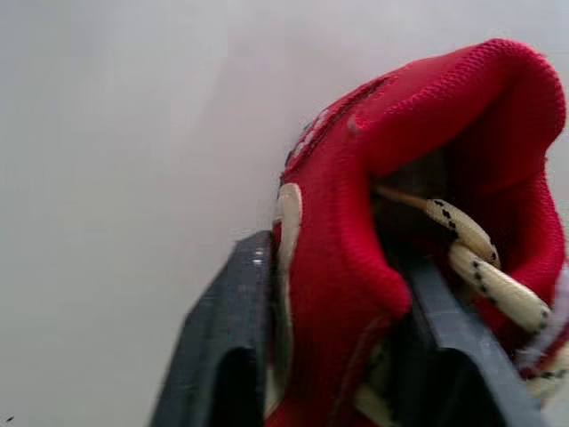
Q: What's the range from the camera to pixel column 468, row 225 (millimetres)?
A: 72
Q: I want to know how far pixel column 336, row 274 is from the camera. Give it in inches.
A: 2.4
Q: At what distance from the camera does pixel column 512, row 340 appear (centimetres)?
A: 6.7
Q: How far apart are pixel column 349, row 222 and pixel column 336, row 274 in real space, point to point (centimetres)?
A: 0.9
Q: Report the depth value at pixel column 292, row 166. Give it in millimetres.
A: 95
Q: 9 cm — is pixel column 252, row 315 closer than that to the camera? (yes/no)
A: Yes.
